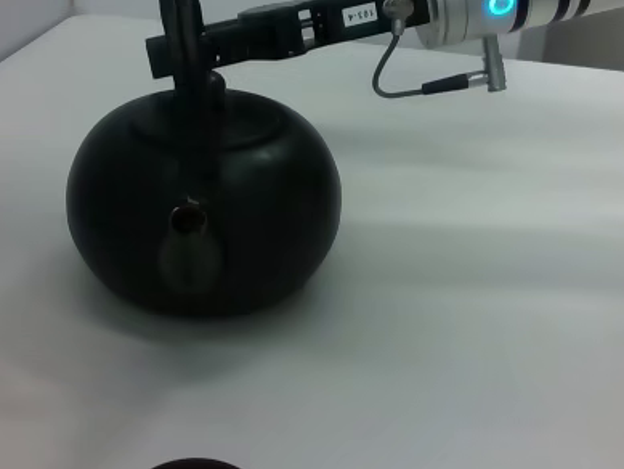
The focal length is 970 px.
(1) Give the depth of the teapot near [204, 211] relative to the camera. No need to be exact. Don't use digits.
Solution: forty-one centimetres
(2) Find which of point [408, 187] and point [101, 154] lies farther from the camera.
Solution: point [408, 187]
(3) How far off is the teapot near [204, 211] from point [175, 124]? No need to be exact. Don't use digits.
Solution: five centimetres
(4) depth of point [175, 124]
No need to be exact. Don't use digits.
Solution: forty-three centimetres
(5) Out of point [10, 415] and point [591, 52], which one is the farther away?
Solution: point [591, 52]
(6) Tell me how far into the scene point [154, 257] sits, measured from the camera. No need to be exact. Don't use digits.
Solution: forty-two centimetres
